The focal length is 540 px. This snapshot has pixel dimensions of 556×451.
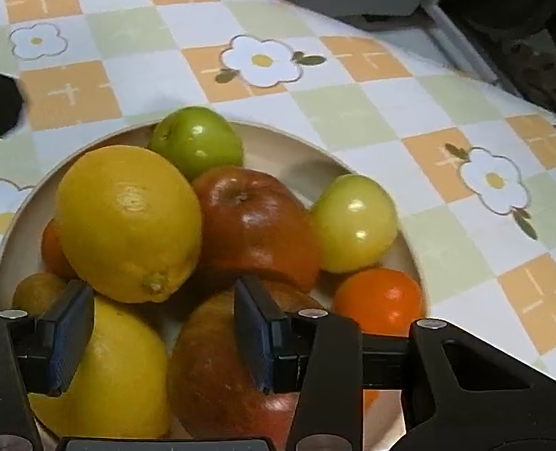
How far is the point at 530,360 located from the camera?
275 mm

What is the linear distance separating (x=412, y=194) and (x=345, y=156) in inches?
1.86

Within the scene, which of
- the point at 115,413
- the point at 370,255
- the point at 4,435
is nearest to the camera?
the point at 4,435

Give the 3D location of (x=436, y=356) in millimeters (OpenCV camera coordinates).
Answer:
(27, 22, 86)

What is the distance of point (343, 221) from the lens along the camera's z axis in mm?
245

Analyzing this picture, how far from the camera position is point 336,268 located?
251 mm

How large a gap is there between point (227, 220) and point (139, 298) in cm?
4.7

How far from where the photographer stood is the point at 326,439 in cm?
6.6

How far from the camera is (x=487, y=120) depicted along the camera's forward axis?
385 millimetres

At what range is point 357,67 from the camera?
15.04 inches

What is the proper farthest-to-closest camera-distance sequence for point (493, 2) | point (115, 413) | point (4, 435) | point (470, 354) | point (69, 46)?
point (493, 2) → point (69, 46) → point (115, 413) → point (470, 354) → point (4, 435)

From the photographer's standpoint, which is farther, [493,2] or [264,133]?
[493,2]

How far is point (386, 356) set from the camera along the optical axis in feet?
0.321

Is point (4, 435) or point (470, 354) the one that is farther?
point (470, 354)

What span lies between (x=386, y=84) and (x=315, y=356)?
32.4 cm

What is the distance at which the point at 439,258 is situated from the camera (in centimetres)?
30.0

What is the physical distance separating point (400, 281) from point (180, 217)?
108mm

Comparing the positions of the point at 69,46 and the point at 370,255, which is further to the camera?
the point at 69,46

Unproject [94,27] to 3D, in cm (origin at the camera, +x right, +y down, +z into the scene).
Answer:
(-12.5, -13.8, 34.5)

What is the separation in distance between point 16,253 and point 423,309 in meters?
0.186

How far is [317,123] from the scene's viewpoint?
33.9 centimetres

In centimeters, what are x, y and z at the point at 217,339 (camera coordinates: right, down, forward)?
(-1.8, 3.7, 17.1)

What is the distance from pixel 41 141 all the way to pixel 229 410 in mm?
204
